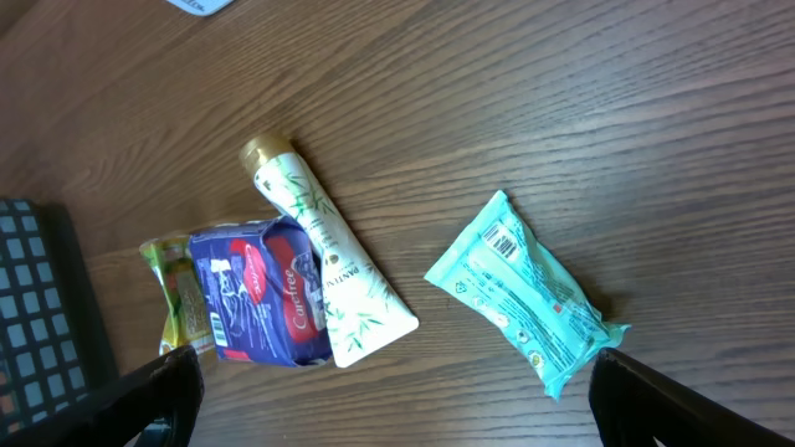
How far are you from the barcode at column 499, row 242? Measure from the fingertips. [cm]
=> About 20.3 cm.
